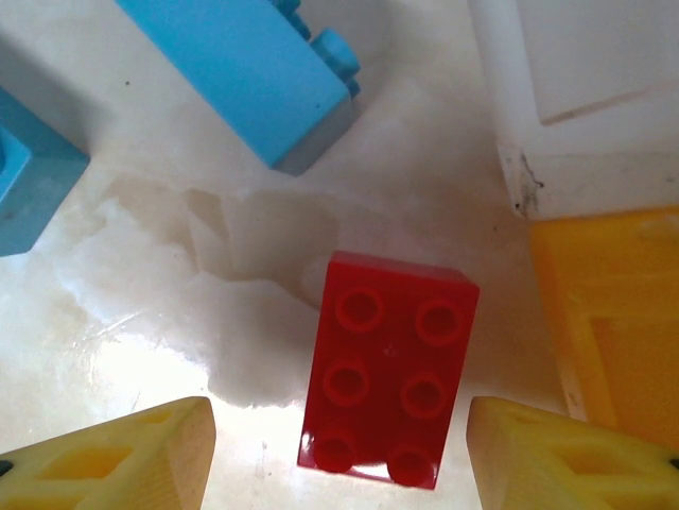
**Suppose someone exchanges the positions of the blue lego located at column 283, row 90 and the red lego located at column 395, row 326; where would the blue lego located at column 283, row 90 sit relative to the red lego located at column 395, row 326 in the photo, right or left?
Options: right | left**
right

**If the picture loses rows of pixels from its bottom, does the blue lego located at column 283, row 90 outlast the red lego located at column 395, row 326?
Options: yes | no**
yes

